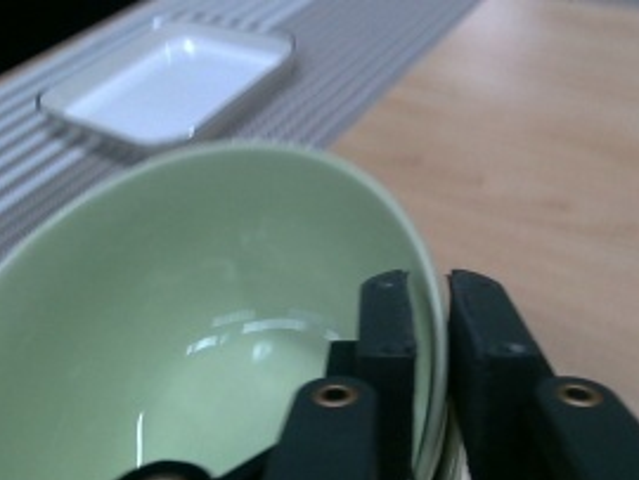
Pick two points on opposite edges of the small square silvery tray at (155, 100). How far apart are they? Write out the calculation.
Real size: about 15.2 cm
Edge pixels: (89, 134), (266, 33)
Apparent size = sqrt((266 - 89)^2 + (134 - 33)^2) = 204 px
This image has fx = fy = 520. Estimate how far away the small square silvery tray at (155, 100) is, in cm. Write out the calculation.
Distance from the camera = focal length * real size / apparent size = 520 * 15.2 / 204 = 38.7 cm
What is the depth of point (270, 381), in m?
0.164
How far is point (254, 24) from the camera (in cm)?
45.0
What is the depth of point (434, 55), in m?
0.386
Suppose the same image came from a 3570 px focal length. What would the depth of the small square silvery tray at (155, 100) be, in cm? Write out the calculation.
Distance from the camera = focal length * real size / apparent size = 3570 * 15.2 / 204 = 266.0 cm
